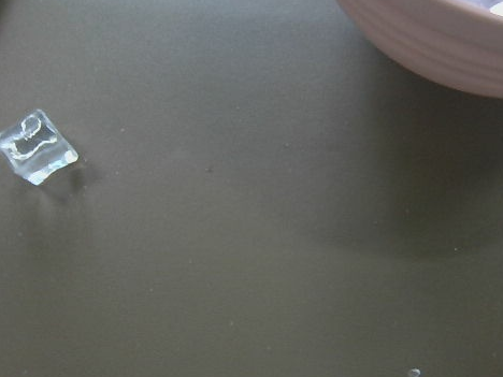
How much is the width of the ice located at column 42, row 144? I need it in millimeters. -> 23 mm.
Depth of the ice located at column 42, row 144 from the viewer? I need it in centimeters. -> 21.4 cm.
